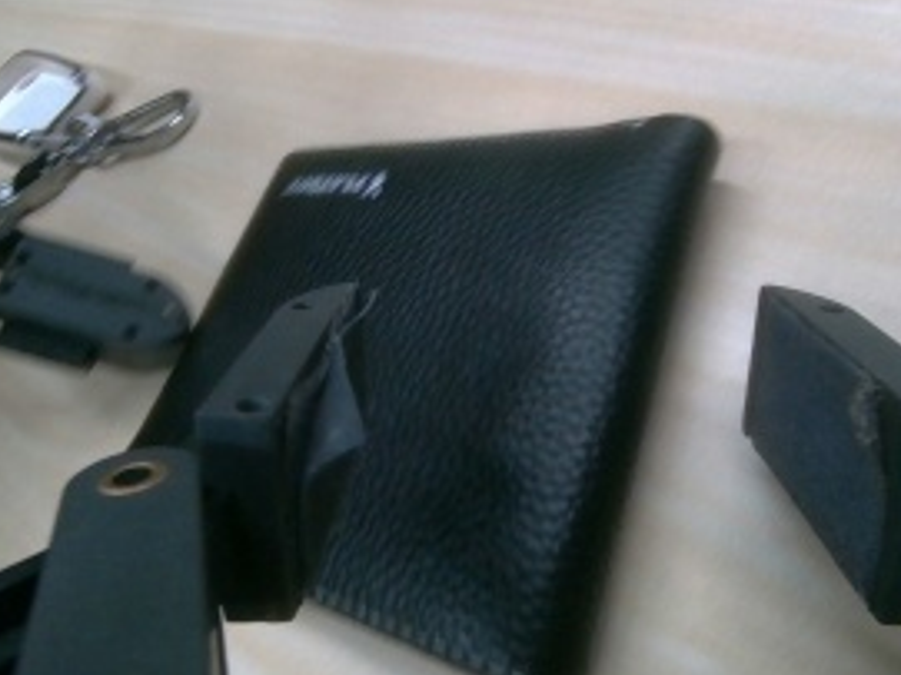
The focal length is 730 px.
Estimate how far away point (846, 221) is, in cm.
12.9
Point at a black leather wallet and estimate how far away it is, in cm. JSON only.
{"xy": [510, 234], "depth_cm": 14.4}
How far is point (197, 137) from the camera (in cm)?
23.6
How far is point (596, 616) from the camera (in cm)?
11.4
